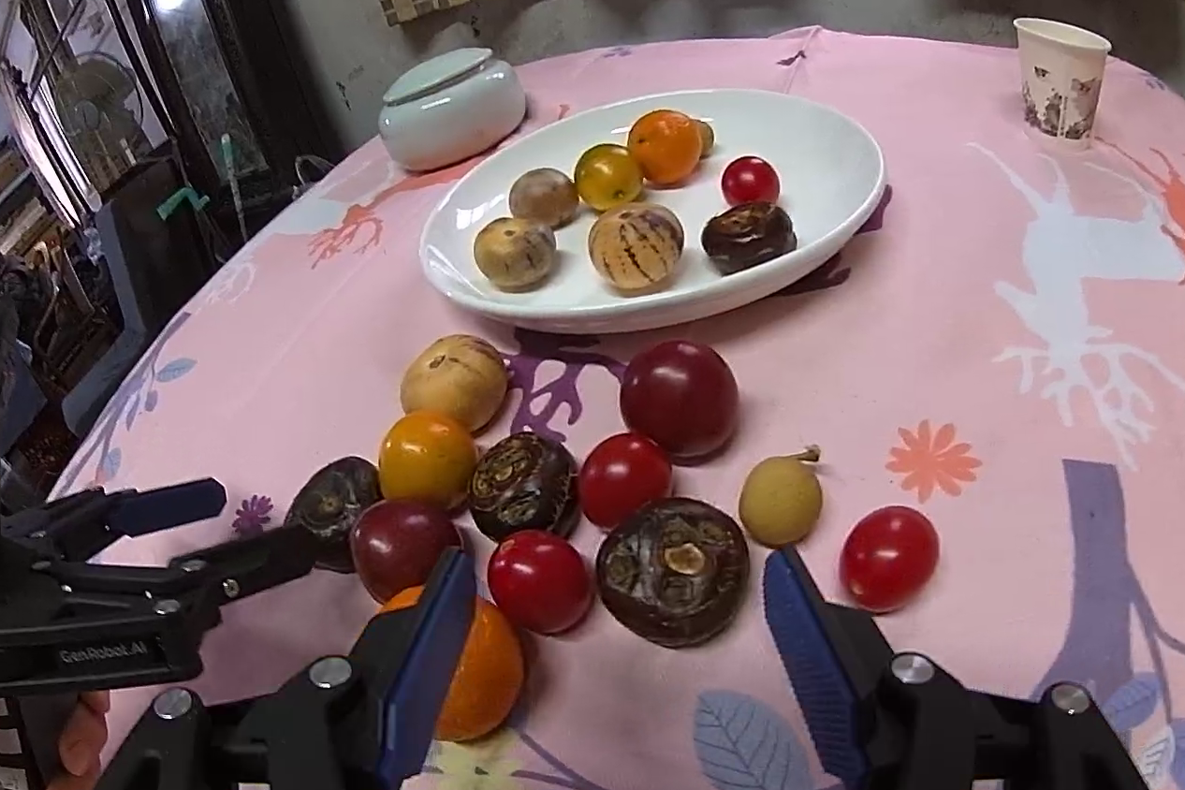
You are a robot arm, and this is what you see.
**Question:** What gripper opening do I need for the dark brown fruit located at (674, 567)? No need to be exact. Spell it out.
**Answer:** Four centimetres

